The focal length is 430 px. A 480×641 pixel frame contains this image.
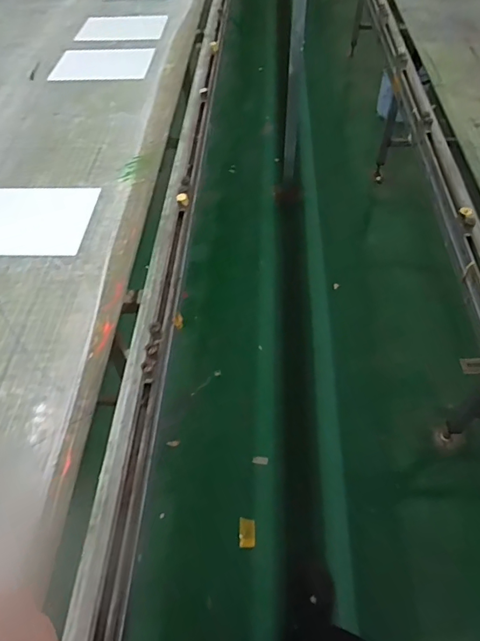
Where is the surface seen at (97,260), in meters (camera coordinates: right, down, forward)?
(-0.325, -0.137, 0.983)

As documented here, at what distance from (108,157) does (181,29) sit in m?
0.86

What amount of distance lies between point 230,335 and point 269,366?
0.22 metres

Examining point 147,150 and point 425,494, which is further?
point 425,494

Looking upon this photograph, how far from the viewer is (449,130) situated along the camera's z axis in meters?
1.29

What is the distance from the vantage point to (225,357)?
1757 mm

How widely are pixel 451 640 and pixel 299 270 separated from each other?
1.42 metres

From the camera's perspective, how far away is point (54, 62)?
5.232 ft

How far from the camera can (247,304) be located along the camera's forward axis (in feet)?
6.15

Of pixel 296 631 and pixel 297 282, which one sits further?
pixel 297 282

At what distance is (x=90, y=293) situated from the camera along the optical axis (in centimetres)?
92.7

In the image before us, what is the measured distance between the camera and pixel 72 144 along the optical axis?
1.28 metres

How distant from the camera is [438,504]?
5.060 feet

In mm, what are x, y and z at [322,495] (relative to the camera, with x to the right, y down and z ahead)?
(260, 551, 1356)

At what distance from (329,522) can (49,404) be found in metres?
0.93

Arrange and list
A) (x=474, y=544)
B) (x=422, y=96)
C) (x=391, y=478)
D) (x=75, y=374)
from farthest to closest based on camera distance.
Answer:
1. (x=391, y=478)
2. (x=474, y=544)
3. (x=422, y=96)
4. (x=75, y=374)

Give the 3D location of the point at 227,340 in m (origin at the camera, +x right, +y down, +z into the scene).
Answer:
(-0.053, 0.084, 1.797)

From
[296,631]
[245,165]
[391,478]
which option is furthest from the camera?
[245,165]

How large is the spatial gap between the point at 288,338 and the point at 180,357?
472mm

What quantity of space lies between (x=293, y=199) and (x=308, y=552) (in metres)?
1.74

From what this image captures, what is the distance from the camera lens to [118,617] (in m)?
0.57

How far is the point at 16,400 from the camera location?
784mm

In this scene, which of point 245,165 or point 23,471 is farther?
point 245,165
